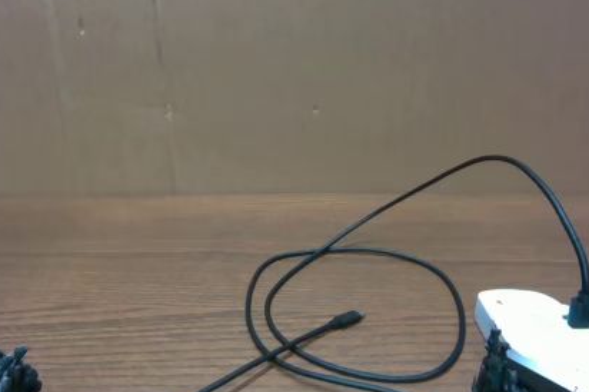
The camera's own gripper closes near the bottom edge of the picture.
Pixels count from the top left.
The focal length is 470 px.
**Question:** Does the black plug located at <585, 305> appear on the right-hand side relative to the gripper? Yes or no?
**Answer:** Yes.

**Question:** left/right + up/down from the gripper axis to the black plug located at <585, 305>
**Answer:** 0.202 m right / 0.100 m down.

